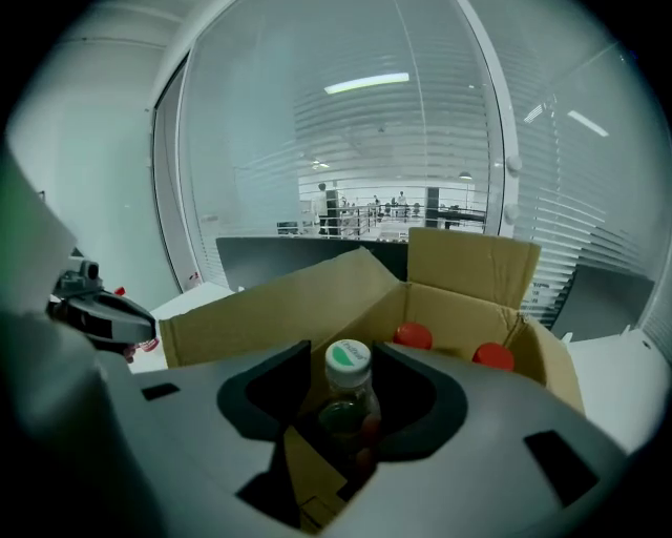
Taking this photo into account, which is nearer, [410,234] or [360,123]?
[410,234]

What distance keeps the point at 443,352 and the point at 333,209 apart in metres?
0.39

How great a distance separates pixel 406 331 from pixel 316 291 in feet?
0.34

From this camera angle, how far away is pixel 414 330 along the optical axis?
12.1cm

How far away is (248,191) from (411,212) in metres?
0.52

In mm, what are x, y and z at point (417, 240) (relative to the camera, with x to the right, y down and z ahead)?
(112, -33, 207)

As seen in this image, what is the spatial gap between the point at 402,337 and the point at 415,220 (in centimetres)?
28.7

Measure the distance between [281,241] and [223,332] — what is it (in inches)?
12.76

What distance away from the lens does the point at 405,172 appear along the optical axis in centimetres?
29.7

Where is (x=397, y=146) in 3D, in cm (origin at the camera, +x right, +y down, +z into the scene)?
(12.8, -25.1, 28.2)

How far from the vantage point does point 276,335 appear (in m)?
0.14

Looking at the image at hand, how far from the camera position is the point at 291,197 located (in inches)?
17.15

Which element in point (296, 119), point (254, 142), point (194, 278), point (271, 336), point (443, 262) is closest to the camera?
point (271, 336)

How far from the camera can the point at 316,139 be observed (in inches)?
13.49

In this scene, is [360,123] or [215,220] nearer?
[360,123]

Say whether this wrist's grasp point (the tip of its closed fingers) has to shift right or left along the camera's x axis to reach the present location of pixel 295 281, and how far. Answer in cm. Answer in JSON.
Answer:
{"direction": "left", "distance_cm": 4.3}

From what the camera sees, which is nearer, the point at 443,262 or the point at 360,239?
the point at 443,262

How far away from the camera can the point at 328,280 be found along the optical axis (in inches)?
7.89

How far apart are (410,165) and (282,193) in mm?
354

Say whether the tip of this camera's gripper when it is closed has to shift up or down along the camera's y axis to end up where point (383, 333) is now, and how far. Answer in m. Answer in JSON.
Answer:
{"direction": "down", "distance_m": 0.051}

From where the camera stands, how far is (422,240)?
0.661 feet

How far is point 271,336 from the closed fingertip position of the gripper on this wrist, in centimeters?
6.1

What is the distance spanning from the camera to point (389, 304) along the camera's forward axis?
0.22 metres

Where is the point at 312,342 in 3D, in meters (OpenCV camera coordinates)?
(-0.024, 0.074, 0.139)

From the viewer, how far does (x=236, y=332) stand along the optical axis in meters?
0.12

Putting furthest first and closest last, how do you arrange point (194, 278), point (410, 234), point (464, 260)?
point (194, 278) → point (410, 234) → point (464, 260)

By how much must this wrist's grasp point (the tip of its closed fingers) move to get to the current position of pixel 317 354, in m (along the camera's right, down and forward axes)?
(-0.012, 0.034, 0.032)
